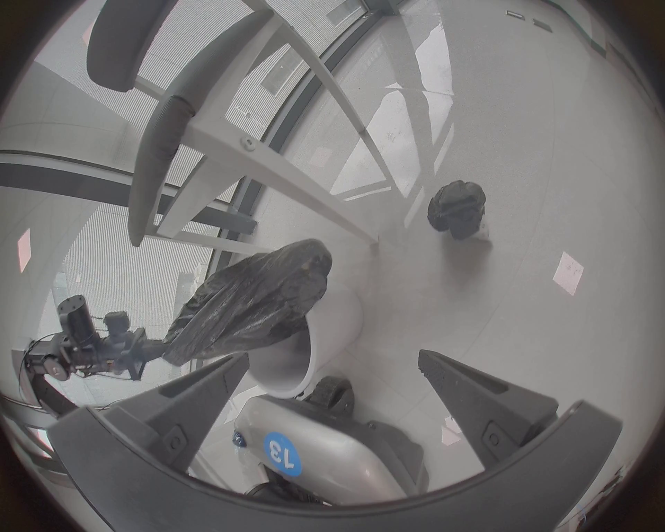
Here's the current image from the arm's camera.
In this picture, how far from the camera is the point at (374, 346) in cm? 42.4cm
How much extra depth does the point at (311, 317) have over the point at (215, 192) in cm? 7.4cm
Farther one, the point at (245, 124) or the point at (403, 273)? the point at (245, 124)
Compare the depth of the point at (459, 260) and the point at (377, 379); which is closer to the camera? the point at (459, 260)
